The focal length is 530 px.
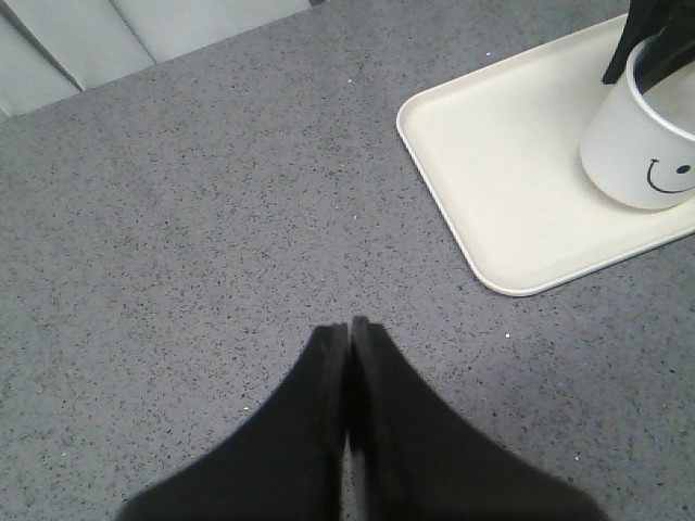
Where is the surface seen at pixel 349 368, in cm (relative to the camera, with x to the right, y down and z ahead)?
(0.0, 2.8, 11.1)

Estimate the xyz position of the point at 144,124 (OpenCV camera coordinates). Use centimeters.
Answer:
(-21.5, -11.9, 56.7)

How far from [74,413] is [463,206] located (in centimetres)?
34.1

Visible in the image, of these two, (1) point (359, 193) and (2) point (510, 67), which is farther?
(2) point (510, 67)

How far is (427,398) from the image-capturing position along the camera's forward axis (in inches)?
3.33

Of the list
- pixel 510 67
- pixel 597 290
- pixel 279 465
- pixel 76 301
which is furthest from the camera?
pixel 510 67

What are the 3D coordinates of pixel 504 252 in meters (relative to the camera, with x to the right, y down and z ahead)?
(0.118, 0.012, 0.404)

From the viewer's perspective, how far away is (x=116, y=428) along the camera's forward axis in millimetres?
394

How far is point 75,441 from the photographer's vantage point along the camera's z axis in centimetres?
39.6

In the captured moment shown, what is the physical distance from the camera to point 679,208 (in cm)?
39.2

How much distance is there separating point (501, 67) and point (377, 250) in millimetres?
213

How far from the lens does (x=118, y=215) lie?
506 millimetres

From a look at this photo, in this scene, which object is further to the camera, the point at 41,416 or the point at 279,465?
the point at 41,416

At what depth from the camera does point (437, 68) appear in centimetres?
52.4

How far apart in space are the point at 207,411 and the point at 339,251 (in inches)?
6.15

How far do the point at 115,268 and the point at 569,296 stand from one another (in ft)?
1.227

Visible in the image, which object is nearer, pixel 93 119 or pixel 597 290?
pixel 597 290

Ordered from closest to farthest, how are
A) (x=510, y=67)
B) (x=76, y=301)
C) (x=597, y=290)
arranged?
(x=597, y=290) → (x=76, y=301) → (x=510, y=67)

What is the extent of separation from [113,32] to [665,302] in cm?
57.5

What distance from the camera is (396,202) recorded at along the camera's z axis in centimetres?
45.0

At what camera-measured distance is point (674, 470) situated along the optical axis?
312 mm

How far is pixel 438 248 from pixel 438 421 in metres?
0.347

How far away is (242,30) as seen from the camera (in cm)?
61.9
